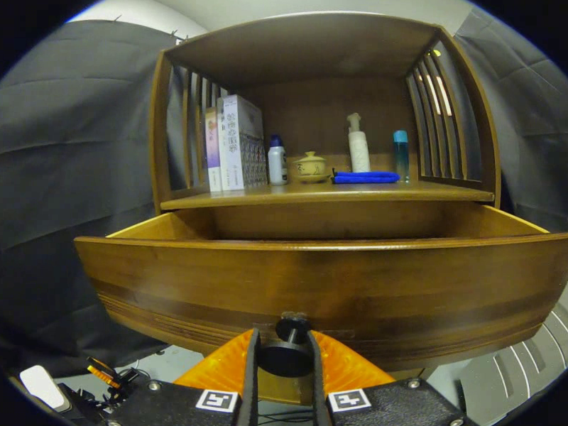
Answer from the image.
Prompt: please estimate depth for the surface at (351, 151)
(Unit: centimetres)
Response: The surface at (351, 151) sits about 58.0cm away.

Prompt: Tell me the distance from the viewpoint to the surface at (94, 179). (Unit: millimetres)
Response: It's roughly 658mm from the lens.

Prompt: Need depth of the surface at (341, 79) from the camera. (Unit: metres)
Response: The surface at (341, 79) sits about 0.594m away.

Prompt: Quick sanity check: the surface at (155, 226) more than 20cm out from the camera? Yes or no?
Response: yes

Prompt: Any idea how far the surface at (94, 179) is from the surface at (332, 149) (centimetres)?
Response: I'd say 85.6cm.

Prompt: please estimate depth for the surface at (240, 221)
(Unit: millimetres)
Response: Around 479mm.

